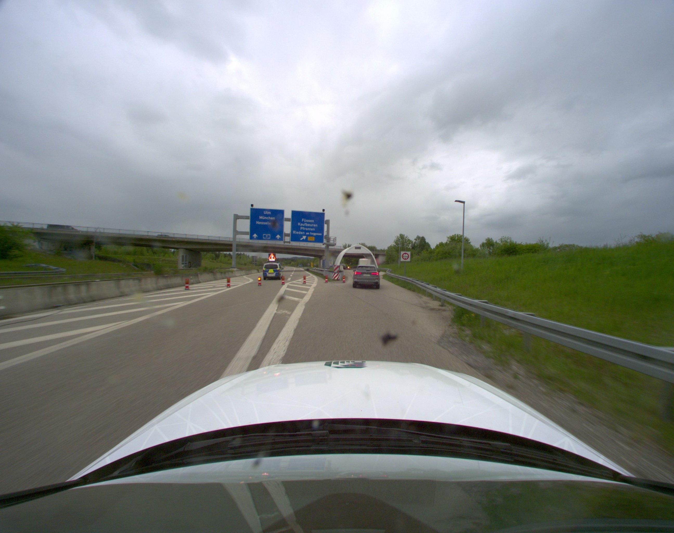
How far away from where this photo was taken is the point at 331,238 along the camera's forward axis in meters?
41.4

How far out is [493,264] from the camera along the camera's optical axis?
21672mm

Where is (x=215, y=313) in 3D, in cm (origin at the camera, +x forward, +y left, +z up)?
(828, 414, -156)

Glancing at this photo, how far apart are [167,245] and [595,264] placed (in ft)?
242

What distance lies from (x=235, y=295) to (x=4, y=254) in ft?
154

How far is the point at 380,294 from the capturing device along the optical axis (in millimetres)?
14658

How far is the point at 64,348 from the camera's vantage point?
4778 millimetres

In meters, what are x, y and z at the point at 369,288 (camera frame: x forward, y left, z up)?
(18.39, -2.02, -1.71)

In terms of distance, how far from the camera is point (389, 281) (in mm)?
26668

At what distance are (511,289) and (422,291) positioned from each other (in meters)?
5.05

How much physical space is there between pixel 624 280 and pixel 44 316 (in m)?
19.4

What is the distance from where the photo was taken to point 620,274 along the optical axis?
33.2 feet

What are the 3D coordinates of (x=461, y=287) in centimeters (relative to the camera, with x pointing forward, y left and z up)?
(1488, -704, -131)

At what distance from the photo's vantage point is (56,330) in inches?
243

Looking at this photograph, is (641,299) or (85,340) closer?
(85,340)

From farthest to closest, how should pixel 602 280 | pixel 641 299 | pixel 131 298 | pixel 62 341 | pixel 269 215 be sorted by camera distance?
pixel 269 215 → pixel 131 298 → pixel 602 280 → pixel 641 299 → pixel 62 341

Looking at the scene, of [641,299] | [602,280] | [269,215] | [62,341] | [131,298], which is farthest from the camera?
[269,215]

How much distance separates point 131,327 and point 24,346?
1713mm

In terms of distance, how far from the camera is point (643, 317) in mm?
5895

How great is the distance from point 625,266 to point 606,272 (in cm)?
99

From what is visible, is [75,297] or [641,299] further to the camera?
[75,297]

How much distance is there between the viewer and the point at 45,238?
5097 cm

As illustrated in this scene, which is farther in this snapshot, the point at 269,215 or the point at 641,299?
the point at 269,215
